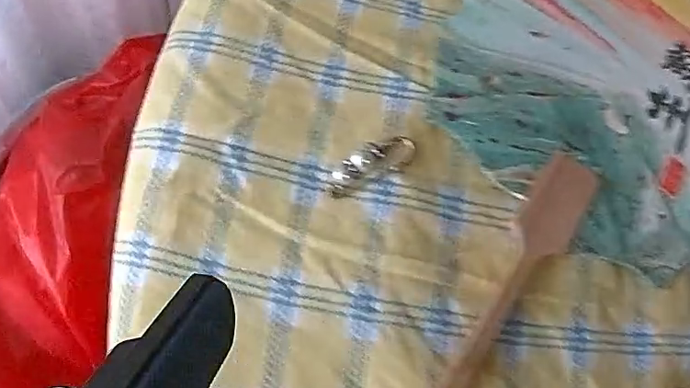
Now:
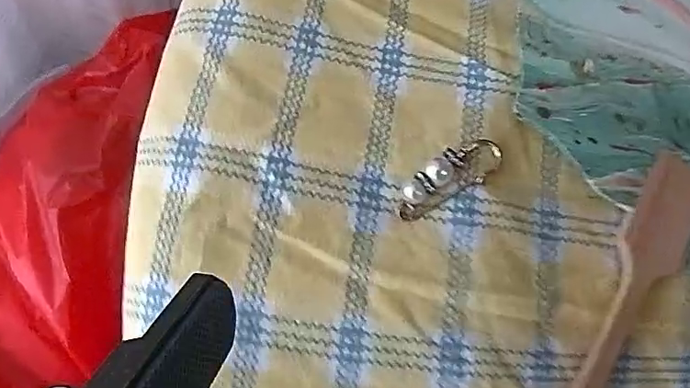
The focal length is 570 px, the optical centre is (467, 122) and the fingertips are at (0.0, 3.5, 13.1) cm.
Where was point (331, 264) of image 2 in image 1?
[274, 228]
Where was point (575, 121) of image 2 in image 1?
[479, 124]
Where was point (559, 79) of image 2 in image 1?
[468, 91]
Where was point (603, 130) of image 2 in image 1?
[503, 132]
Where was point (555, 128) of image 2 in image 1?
[459, 129]
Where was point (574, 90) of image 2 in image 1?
[480, 100]
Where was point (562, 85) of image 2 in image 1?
[470, 96]
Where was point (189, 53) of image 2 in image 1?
[175, 65]
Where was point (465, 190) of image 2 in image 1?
[384, 176]
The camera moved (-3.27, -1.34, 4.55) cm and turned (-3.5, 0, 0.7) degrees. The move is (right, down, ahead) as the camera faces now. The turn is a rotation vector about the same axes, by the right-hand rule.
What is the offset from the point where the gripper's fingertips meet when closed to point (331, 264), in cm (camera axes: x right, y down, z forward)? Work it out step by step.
In image 1: (274, 228)
Lens distortion: small
Corrected for the turn = (274, 228) rotated by (3.5, 0, -0.7) degrees = (277, 195)
Shift in y = 195 - 264 = -69 px
Pixels from centre = 195 - 122 = 73 px
Depth = (focal length * move down - pixels from centre * move ahead) / shift = (570 * (-1.34) - 73 * 4.55) / (-69) = (-763.8 - 332.15) / (-69) = -1095.95 / (-69) = 15.9 cm
Right of the camera ≈ -4.0 cm
Down from the camera ≈ 4.1 cm
From the fingertips = (right, down, depth) - fingertips = (-4.0, 4.1, 15.9) - (0.0, 3.5, 13.1) = (-4.0, 0.6, 2.8) cm
Would the fingertips close on that exact spot? no
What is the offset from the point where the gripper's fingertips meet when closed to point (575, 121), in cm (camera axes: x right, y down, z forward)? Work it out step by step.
In image 1: (479, 124)
Lens distortion: small
Corrected for the turn = (479, 124) rotated by (3.5, 0, -0.7) degrees = (479, 89)
Shift in x = 479 - 575 = -96 px
Pixels from centre = 479 - 467 = 12 px
Depth = (focal length * move right - pixels from centre * move ahead) / shift = (570 * (-3.27) - 12 * 4.55) / (-96) = (-1863.9 - 54.6) / (-96) = -1918.5 / (-96) = 20.0 cm
Right of the camera = (x - centre x) * depth / focal length = (575 - 467) * 20.0 / 570 = 3.8 cm
Down from the camera = (y - centre y) * depth / focal length = (121 - 122) * 20.0 / 570 = 0.0 cm
From the fingertips = (right, down, depth) - fingertips = (3.8, 0.0, 20.0) - (0.0, 3.5, 13.1) = (3.8, -3.5, 6.9) cm
Would the fingertips close on that exact spot? no
